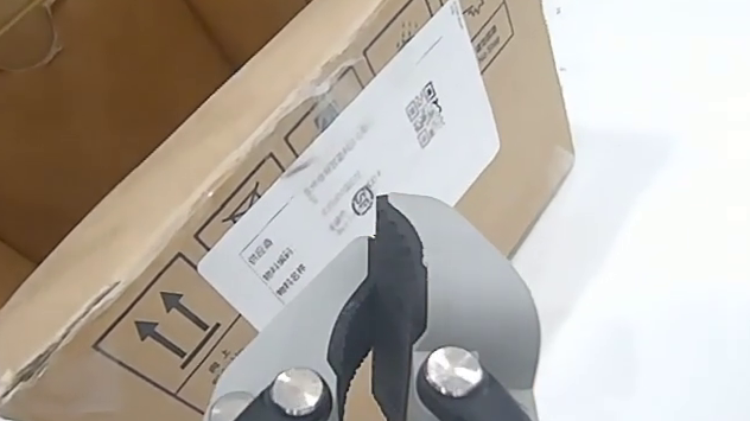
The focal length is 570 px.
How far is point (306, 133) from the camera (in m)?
0.17
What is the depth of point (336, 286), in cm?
11.1
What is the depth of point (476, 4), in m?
0.20
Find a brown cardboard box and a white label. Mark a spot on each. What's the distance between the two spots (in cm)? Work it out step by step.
Brown cardboard box: at (69, 91), depth: about 35.3 cm
White label: at (418, 131), depth: about 20.6 cm
Difference across the image: about 22.1 cm
Depth difference = 35.3 - 20.6 = 14.7 cm
Distance = sqrt(difference across the image^2 + depth difference^2) = sqrt(22.1^2 + 14.7^2) = 26.5 cm
